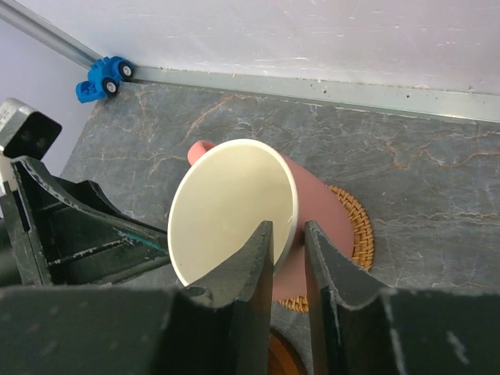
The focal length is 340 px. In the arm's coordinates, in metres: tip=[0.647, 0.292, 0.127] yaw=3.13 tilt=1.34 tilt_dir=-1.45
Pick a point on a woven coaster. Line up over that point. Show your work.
Woven coaster: pixel (359, 251)
Where the gripper would land: (367, 268)
Error right in the image ≈ -0.003 m
Error up in the image ≈ 0.010 m
Image right, in the arm's axes = (cos(yaw), sin(yaw)) = (cos(3.13), sin(3.13)) = (-1.000, 0.012)
Image up, in the arm's axes = (-sin(yaw), cos(yaw)) = (-0.012, -1.000)
Move = error right × image right + error up × image up = -0.003 × (-1.000, 0.012) + 0.010 × (-0.012, -1.000) = (0.003, -0.010) m
Goal = tip + move = (0.647, 0.292) + (0.003, -0.010) = (0.650, 0.282) m
Distance to move = √(0.003² + (-0.010)²) = 0.010 m
Already lined up (within 0.02 m)? 0.010 < 0.02, so yes
